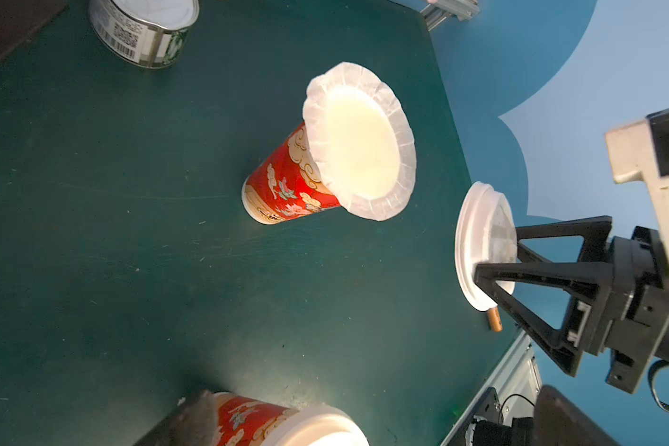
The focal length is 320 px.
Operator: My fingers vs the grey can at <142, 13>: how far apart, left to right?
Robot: 0.190 m left
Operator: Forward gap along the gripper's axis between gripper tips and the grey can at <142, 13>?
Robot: 0.237 m
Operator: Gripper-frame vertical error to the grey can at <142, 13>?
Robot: 0.105 m up
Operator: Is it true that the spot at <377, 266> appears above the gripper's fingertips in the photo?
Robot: yes
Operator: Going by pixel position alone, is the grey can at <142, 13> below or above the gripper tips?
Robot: above
